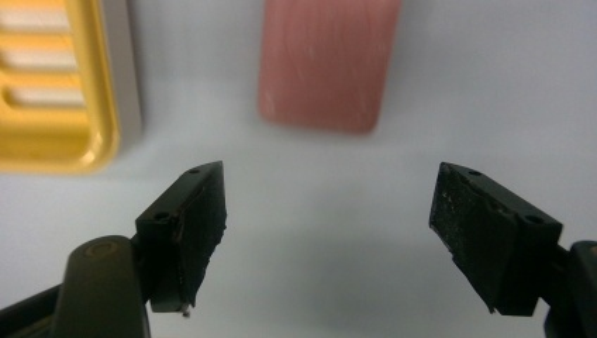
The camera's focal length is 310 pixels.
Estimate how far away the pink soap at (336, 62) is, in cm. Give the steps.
True size ≈ 4.9 cm
Endpoints: (262, 55), (386, 67)
Apparent size = √((386 - 262)² + (67 - 55)²) = 125 px
Distance = focal length × true size / apparent size = 310 × 4.9 / 125 = 12.2 cm
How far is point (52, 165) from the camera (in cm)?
13.2
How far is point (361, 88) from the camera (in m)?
0.12
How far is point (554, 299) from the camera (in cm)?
6.5
